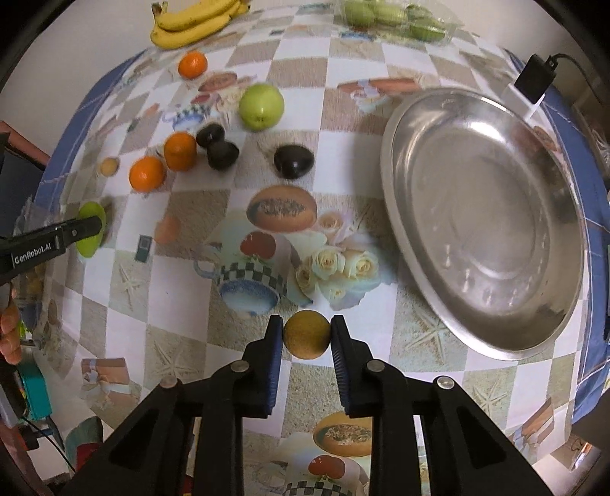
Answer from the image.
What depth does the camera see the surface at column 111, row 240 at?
around 190mm
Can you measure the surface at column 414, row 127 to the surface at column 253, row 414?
around 208mm
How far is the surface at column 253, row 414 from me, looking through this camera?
around 62mm
